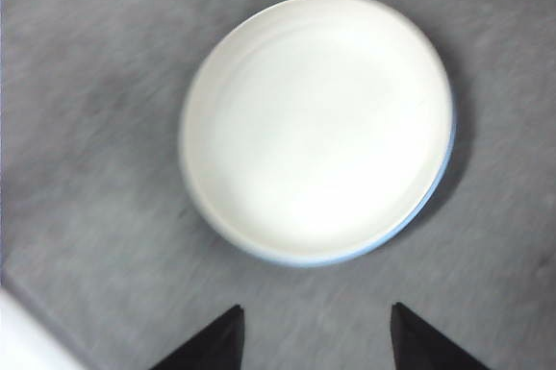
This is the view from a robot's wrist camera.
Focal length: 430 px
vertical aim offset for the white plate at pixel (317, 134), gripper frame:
0.008 m up
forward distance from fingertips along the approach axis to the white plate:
0.237 m
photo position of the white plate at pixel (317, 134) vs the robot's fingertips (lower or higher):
higher
